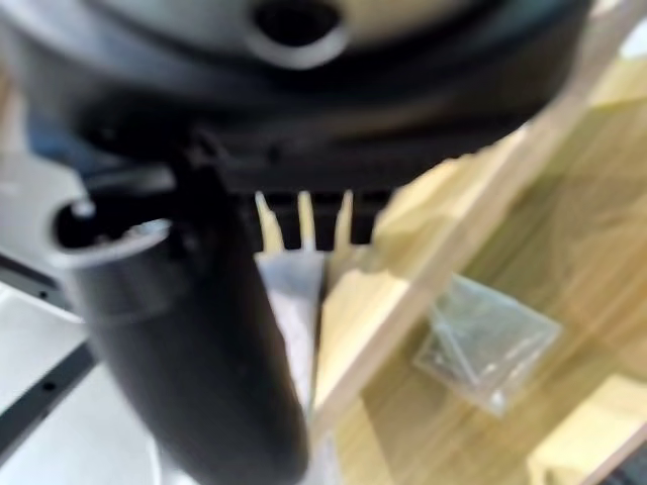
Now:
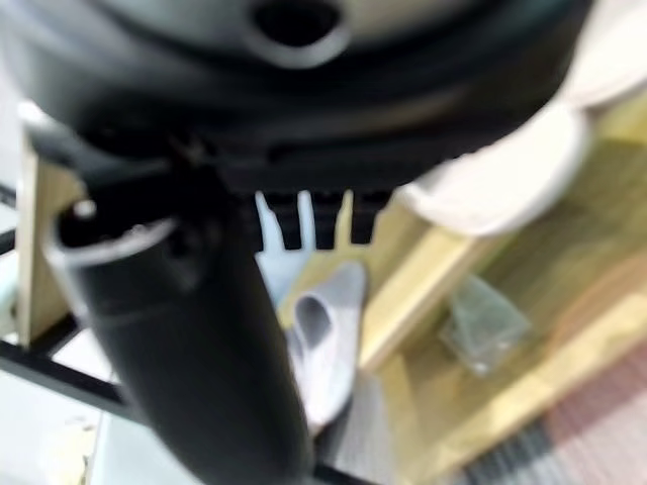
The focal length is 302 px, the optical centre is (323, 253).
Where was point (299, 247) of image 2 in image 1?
on the gripper
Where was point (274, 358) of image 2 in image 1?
on the gripper
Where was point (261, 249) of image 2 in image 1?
on the gripper
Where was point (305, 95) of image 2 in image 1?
on the gripper
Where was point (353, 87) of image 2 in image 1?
on the gripper
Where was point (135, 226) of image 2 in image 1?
on the gripper
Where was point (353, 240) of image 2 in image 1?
on the gripper
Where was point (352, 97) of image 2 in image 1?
on the gripper
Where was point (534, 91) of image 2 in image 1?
on the gripper
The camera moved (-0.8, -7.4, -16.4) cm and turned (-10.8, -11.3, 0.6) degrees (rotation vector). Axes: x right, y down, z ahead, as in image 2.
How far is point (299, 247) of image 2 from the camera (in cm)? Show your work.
Same point in image 1: it moves with the camera, so can't triangulate
Depth by eye ≈ 16.0 cm
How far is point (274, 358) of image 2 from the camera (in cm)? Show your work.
Same point in image 1: it moves with the camera, so can't triangulate
Depth by eye ≈ 7.3 cm
